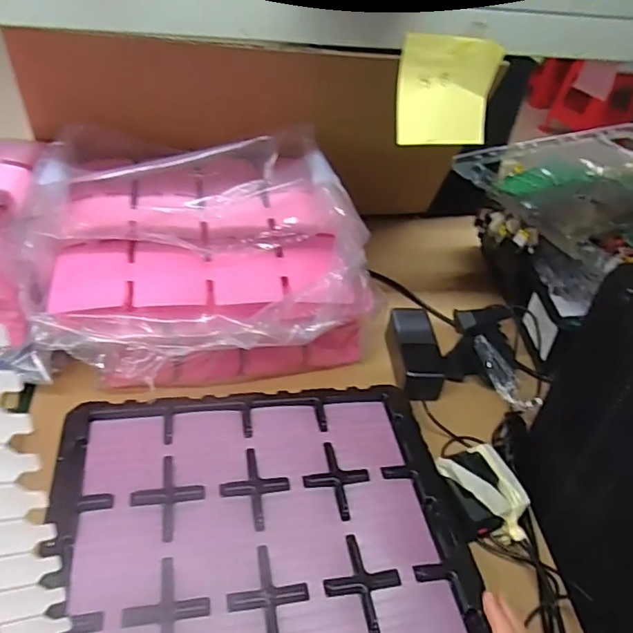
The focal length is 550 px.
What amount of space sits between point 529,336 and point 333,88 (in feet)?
1.665

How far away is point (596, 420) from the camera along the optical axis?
1.629 feet

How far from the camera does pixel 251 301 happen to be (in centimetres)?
59.5

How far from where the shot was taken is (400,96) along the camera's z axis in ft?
1.336

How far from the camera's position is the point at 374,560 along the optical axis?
1.624 ft

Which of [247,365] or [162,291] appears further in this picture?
[247,365]

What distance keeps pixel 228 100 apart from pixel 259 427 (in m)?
0.557

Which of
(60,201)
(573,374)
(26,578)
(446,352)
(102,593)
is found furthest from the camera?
(446,352)

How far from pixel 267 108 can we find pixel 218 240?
369mm

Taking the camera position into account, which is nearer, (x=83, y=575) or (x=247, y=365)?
(x=83, y=575)

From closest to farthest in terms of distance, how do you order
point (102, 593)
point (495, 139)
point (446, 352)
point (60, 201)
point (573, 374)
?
point (102, 593) < point (573, 374) < point (60, 201) < point (446, 352) < point (495, 139)

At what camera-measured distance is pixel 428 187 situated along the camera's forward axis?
3.207ft

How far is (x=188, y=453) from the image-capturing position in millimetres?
560

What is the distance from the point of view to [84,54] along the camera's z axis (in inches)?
27.76

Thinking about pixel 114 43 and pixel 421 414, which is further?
pixel 114 43

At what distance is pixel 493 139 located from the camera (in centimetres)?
94.8

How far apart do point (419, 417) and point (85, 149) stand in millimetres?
546

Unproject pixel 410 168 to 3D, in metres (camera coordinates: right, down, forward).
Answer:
(0.165, -0.260, 0.972)

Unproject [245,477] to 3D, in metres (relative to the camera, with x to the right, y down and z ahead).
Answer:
(-0.070, 0.160, 0.546)

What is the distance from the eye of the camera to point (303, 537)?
506mm

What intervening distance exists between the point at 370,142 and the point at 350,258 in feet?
1.369

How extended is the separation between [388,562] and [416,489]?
83 millimetres

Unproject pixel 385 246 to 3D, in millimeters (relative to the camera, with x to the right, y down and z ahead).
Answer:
(123, -124, 972)
